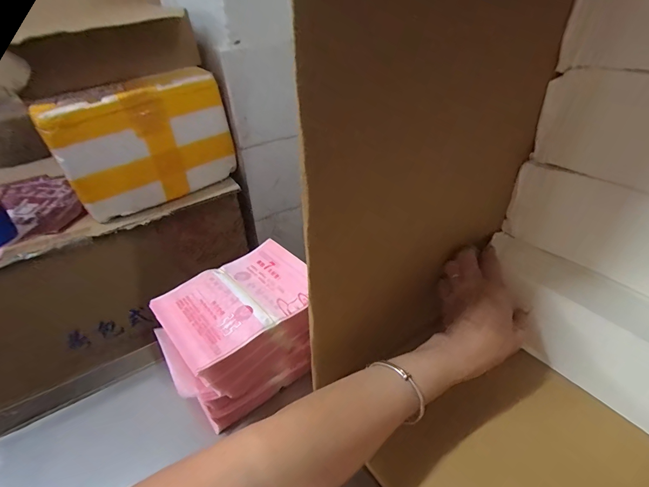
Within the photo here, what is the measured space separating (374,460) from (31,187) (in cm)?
74.2

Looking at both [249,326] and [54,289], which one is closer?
[249,326]

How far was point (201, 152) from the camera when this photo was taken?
1.926 feet

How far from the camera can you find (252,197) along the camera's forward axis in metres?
0.67

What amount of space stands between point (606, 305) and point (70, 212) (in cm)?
78.5

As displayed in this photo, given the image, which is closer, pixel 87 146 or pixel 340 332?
pixel 340 332

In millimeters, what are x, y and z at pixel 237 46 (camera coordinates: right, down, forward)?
(-130, -296, 525)

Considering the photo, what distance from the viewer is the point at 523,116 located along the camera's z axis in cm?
38.5

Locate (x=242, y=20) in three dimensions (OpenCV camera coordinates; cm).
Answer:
(-12.2, -33.1, 51.9)

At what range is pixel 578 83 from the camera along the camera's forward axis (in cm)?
35.1

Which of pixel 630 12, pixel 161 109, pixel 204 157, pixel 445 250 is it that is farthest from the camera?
pixel 204 157

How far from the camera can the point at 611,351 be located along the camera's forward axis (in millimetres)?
358

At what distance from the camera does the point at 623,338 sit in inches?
13.86

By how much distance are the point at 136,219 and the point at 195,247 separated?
0.403 feet

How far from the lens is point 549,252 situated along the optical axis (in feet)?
1.41

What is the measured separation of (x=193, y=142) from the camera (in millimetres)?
568

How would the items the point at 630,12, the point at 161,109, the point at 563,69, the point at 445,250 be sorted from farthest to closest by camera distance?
the point at 161,109 > the point at 445,250 > the point at 563,69 > the point at 630,12

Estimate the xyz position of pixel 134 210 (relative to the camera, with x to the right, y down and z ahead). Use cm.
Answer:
(-30.8, -5.4, 56.7)

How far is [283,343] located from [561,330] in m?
0.31

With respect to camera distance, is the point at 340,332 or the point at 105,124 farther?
the point at 105,124

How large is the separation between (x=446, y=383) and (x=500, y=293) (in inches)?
4.64

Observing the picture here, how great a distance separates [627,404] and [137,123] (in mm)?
672

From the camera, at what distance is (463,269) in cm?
39.9
